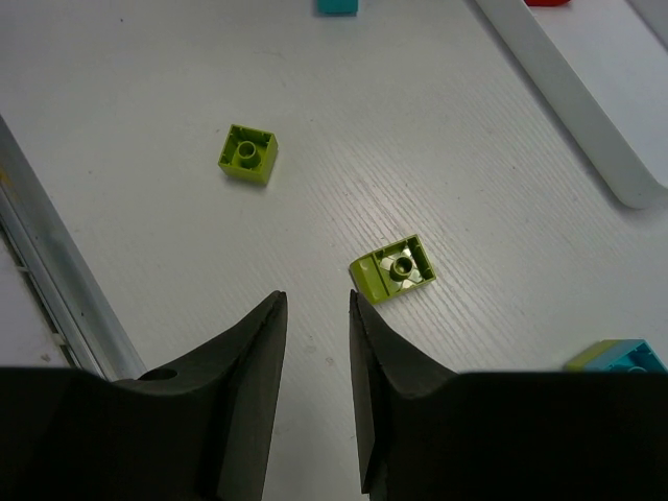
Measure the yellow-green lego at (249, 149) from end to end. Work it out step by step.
Actual span ≈ 3.5 cm
Edges: (242, 179), (255, 129)
Apparent span = √((255 − 242)² + (179 − 129)²) = 52 px
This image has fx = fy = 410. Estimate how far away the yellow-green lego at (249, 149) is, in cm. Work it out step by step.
Distance = focal length × actual span / apparent span = 410 × 3.5 / 52 = 27.6 cm
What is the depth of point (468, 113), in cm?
30.3
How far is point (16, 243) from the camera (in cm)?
29.8
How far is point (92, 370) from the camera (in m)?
0.278
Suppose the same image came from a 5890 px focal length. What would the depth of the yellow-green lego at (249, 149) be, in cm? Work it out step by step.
Distance = focal length × actual span / apparent span = 5890 × 3.5 / 52 = 396.4 cm
